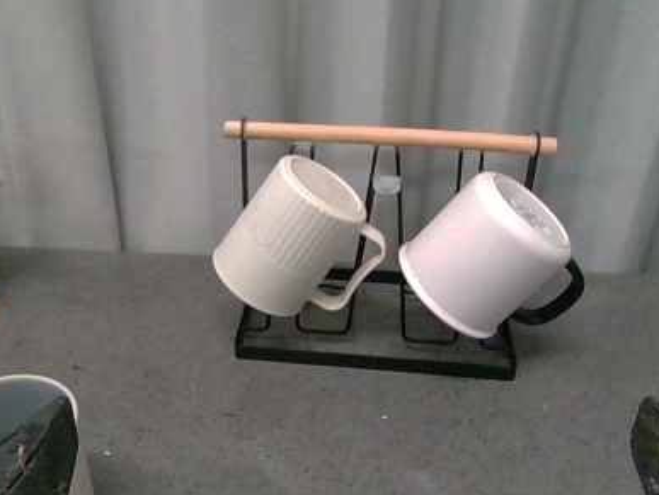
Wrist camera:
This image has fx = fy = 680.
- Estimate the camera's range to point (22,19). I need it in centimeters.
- 56.0 centimeters
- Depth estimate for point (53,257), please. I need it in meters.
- 0.678 meters
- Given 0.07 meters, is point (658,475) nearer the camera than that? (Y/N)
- N
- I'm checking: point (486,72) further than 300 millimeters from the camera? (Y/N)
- Y
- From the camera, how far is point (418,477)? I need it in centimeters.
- 45.0 centimeters
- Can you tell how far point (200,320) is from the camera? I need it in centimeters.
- 59.3 centimeters
